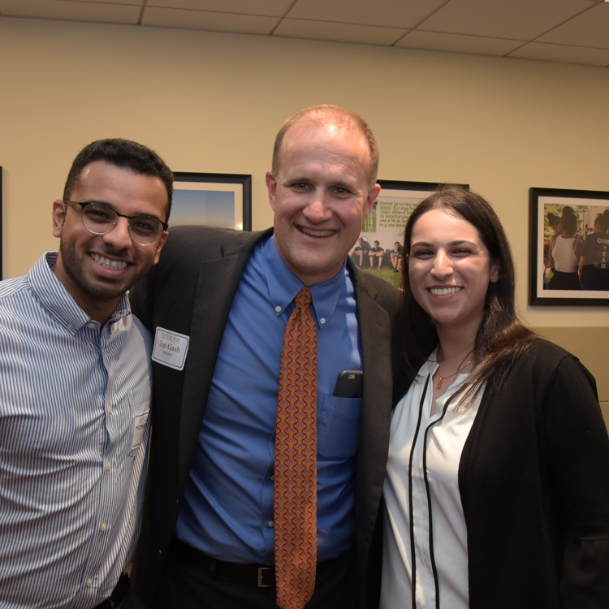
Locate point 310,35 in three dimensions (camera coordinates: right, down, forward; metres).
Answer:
(0.04, -1.62, 3.17)

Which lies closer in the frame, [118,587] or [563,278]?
[118,587]

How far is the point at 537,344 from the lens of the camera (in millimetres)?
1510

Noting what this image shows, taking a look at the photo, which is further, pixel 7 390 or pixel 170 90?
pixel 170 90

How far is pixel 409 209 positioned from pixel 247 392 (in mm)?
2157

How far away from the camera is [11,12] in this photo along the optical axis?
283 cm

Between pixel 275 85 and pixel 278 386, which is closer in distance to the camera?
pixel 278 386

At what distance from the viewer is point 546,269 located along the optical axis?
11.7 feet

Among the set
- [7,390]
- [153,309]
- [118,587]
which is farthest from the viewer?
[153,309]

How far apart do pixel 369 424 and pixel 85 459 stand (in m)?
0.80

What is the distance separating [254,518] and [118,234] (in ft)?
2.94

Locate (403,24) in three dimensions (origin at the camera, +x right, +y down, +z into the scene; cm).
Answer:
(57, -161, 304)

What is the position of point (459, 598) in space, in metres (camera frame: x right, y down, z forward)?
(0.42, 0.79, 1.41)

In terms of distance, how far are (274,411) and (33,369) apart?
667 millimetres

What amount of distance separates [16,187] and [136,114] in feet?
2.55

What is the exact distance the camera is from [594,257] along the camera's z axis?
365 cm

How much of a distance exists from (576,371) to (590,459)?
228 mm

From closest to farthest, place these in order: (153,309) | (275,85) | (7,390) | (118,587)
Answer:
1. (7,390)
2. (118,587)
3. (153,309)
4. (275,85)

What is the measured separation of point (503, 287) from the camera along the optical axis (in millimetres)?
1664

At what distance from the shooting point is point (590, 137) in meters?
3.71

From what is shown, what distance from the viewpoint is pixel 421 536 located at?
1.47 metres

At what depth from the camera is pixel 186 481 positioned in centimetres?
155

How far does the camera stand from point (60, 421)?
4.12 feet
